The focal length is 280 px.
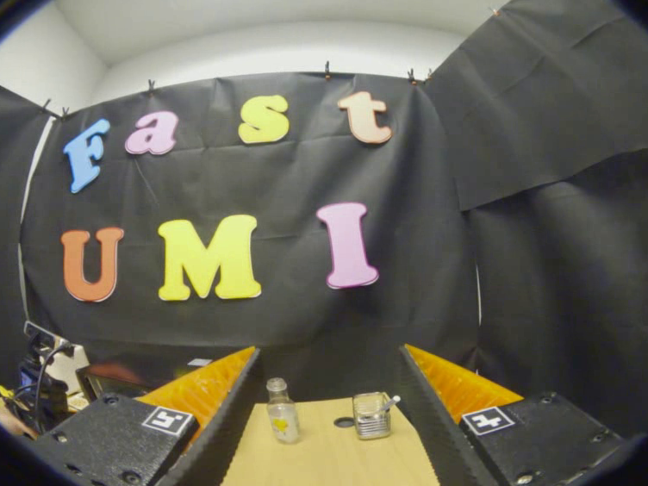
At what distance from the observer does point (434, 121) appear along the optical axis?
1.041 meters

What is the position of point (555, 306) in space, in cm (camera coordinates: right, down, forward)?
(65.7, 20.4, 56.1)

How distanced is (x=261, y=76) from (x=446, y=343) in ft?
4.910

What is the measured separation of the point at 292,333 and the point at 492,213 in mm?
823

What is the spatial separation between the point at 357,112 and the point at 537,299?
1.052 m

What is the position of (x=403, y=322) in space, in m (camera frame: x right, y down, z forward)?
(0.285, 0.323, 0.927)

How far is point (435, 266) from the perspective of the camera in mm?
961

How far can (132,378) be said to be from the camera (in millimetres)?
719

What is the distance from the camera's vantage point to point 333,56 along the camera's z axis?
113.6cm

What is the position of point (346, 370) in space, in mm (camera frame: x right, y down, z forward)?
(79, 505, 870)

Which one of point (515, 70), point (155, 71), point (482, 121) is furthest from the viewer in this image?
point (155, 71)

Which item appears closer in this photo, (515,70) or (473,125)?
(515,70)

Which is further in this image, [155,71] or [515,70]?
[155,71]

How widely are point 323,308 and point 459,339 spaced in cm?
54.8

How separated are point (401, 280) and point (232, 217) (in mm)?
651

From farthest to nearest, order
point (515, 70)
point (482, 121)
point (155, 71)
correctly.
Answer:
point (155, 71)
point (482, 121)
point (515, 70)

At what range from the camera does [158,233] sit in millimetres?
863

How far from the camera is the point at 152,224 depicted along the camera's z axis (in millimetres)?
867

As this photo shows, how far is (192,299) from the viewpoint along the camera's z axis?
857 mm

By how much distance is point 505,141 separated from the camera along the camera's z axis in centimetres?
69.8

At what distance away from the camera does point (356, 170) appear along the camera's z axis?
1.019m

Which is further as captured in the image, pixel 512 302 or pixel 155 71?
pixel 155 71

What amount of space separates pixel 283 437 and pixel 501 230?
3.033 ft
